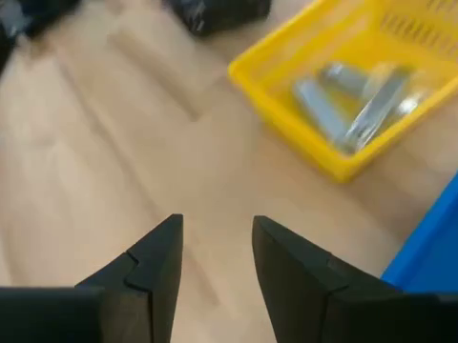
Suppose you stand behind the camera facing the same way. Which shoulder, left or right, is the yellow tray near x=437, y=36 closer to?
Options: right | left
right
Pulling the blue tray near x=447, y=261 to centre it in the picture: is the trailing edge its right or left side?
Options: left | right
right
